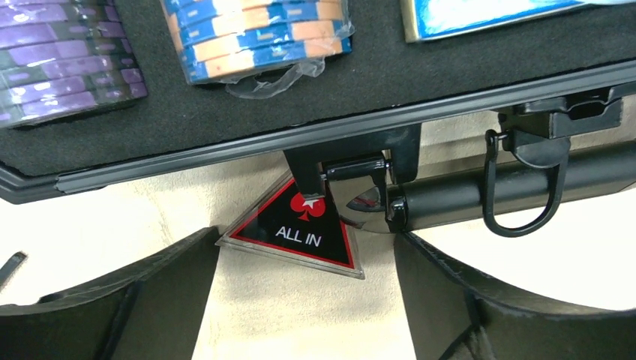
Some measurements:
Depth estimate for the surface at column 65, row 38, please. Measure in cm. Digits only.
6.4

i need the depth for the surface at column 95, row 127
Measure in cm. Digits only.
8.2

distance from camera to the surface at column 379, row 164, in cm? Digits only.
9.2

